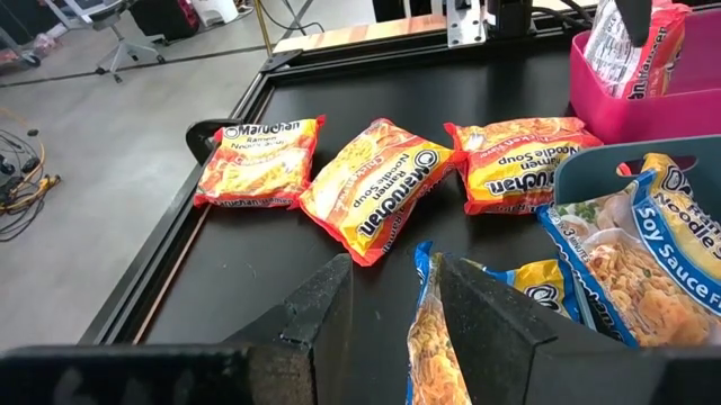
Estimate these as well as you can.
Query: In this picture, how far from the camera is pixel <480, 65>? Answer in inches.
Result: About 19.3 inches from the camera.
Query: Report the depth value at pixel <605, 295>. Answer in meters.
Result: Roughly 0.204 meters.
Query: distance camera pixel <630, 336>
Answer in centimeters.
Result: Depth: 19.9 centimeters.
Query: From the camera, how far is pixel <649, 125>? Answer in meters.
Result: Roughly 0.308 meters from the viewpoint.
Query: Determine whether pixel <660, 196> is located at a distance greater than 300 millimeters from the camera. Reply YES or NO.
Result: NO.
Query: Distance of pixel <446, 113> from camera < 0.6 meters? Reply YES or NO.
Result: YES.
